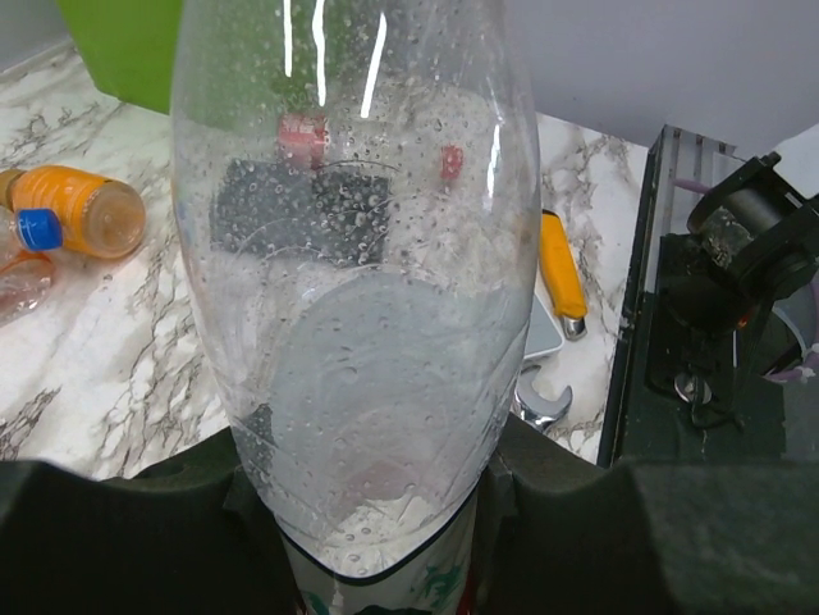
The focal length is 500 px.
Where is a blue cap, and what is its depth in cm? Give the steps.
Location: (39, 227)
Endpoints: (39, 209), (39, 250)
Apparent size = 250 - 209 = 41 px
Real size ≈ 2.9 cm
Depth = focal length * real size / apparent size = 500 * 2.9 / 41 = 35.4 cm
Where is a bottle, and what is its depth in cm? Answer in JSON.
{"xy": [100, 212], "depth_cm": 38.7}
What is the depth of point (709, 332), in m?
0.436
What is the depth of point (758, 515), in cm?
3.2
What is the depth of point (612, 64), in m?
0.613
